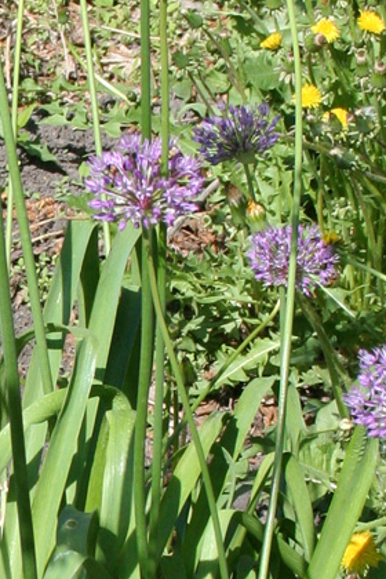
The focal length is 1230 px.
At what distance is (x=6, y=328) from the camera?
119cm

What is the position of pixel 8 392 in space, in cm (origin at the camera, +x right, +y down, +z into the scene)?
(-18, 10, 122)

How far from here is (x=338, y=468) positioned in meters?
2.29

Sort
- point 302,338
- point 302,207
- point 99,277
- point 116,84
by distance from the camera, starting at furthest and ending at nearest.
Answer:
point 116,84 → point 302,207 → point 302,338 → point 99,277

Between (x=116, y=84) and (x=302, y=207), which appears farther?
(x=116, y=84)

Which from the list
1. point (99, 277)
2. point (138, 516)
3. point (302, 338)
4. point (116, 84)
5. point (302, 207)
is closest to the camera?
point (138, 516)

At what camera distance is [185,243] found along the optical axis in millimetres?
3262

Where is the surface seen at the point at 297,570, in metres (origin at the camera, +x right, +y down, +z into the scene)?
(0.15, 0.39, 1.70)

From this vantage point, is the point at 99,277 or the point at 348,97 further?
the point at 348,97

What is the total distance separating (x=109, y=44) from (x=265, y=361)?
5.36ft

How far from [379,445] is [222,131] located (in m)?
0.51

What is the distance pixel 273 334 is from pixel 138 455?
4.17ft

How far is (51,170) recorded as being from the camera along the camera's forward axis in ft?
11.3

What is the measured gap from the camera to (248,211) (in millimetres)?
2579

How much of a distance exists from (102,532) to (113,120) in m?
1.94

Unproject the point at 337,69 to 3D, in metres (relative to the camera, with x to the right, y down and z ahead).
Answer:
(0.34, -0.52, 3.01)

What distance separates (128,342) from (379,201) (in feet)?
3.17

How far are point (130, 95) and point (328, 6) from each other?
1.92ft

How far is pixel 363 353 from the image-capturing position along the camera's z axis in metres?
1.51

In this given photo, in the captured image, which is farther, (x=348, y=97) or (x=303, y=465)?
(x=348, y=97)

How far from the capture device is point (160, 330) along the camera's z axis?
141 centimetres

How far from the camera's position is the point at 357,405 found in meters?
1.37

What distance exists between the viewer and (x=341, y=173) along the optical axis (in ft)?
9.57
